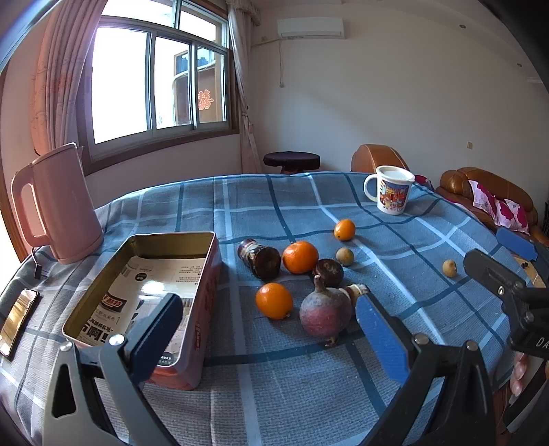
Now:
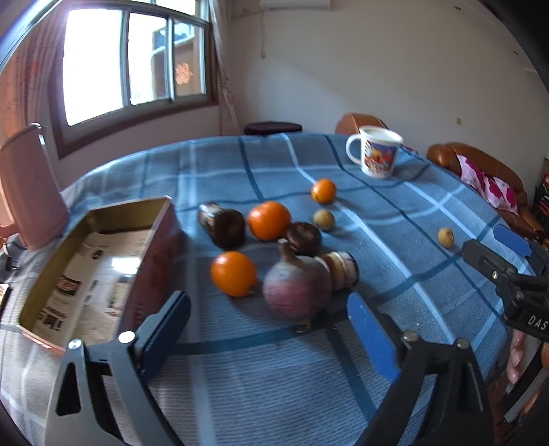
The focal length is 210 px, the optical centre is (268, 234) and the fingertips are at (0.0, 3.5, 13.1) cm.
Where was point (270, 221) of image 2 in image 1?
[301, 258]
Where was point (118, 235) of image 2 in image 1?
[160, 261]
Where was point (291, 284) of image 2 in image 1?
[323, 309]
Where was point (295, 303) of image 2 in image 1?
[326, 323]
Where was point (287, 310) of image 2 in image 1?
[319, 329]
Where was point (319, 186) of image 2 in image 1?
[341, 226]
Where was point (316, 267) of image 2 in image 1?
[341, 296]
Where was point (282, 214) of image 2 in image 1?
[311, 252]
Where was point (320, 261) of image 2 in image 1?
[343, 291]
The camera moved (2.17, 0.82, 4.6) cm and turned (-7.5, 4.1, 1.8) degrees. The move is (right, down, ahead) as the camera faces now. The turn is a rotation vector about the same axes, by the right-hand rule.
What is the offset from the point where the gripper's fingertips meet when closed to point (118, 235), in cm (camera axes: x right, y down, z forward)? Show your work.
In image 1: (160, 261)
Lens distortion: too large to triangulate
Depth ≈ 24.0 cm
Right of the camera ≈ -21.0 cm
Down from the camera ≈ 0.2 cm
From the fingertips = (right, down, depth) - fingertips = (-21.0, 0.2, 24.0) - (0.0, 3.5, 13.1) = (-21.0, -3.3, 10.9) cm
Between the fingers? no
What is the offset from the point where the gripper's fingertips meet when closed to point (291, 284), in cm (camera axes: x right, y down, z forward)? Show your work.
In image 1: (323, 309)
Lens distortion: too large to triangulate
Depth ≈ 13.8 cm
Right of the camera = (x - centre x) · depth / focal length = (291 - 268) · 13.8 / 210 = 1.5 cm
Down from the camera = (y - centre y) · depth / focal length = (284 - 234) · 13.8 / 210 = 3.3 cm
From the fingertips = (right, down, depth) - fingertips = (1.5, 3.3, 13.8) - (0.0, 3.5, 13.1) = (1.5, -0.2, 0.7) cm
Between the fingers? maybe
